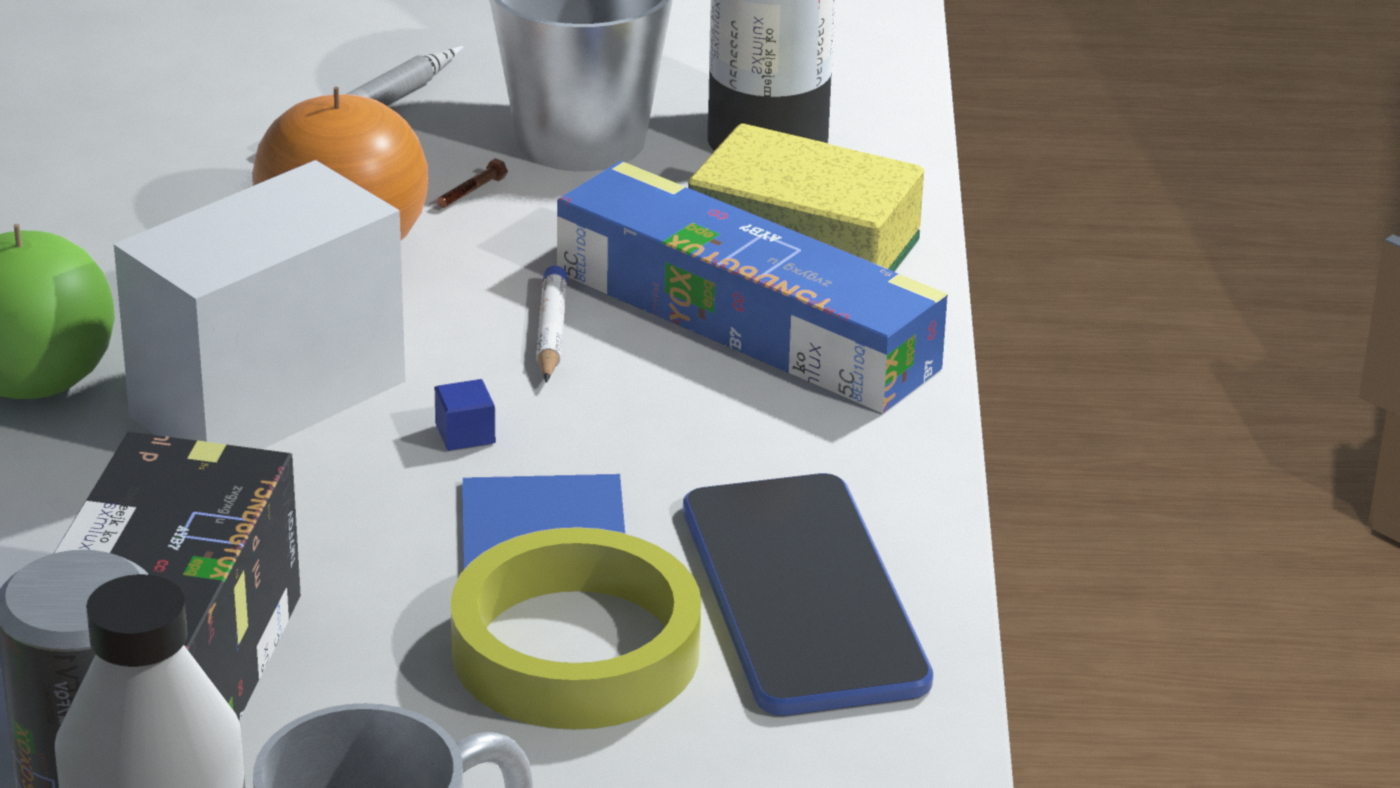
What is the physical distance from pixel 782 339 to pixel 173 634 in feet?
1.596

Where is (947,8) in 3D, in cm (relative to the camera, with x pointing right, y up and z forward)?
(25.9, 40.4, 344.8)

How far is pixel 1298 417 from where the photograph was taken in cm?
282.1

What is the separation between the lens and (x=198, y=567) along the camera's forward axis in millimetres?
1206

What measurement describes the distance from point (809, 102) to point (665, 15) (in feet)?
0.272

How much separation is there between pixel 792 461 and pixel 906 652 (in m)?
0.146

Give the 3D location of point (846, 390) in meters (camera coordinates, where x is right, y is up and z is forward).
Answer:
(0.064, 0.002, 1.432)

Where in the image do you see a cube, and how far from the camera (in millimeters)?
(465, 414), 1386 millimeters

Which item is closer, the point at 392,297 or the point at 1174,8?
the point at 392,297

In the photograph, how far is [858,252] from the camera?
1492 millimetres

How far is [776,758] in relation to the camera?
1232 mm

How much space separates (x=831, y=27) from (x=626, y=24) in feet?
0.344

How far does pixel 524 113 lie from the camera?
5.203ft

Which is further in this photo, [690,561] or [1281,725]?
[1281,725]

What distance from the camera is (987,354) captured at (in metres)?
2.894

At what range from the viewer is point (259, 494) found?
124.5 centimetres

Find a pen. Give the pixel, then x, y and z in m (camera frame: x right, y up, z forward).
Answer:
[551, 320], at (-0.066, 0.033, 1.463)

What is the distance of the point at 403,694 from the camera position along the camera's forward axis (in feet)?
4.131

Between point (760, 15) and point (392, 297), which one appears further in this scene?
point (760, 15)
